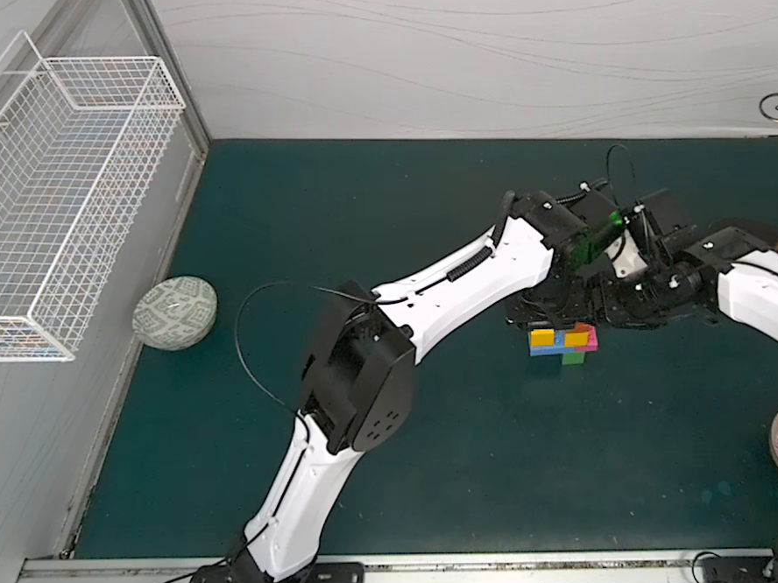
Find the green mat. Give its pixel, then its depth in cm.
(723, 435), 84.2 cm
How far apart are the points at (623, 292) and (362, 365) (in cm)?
36.1
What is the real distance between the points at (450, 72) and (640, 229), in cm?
55.5
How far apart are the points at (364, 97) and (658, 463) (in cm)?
79.6
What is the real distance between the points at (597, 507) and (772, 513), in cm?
22.0
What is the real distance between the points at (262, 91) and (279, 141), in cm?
11.4
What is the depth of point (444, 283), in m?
0.564
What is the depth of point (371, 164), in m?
1.203
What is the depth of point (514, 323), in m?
0.791
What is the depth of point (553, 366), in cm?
93.9
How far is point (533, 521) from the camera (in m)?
0.804
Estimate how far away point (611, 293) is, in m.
0.779
